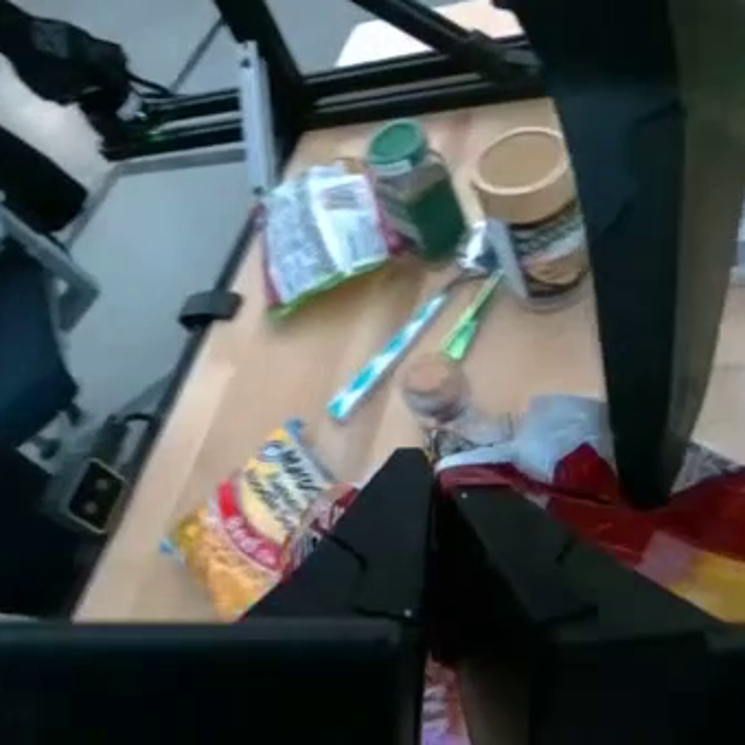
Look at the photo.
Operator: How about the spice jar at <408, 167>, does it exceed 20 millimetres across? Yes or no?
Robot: Yes.
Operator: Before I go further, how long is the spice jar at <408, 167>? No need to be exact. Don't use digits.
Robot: One hundred seven millimetres.
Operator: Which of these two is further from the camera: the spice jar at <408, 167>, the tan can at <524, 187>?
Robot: The spice jar.
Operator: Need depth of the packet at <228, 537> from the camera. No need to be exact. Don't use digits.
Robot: Four hundred eighteen millimetres.
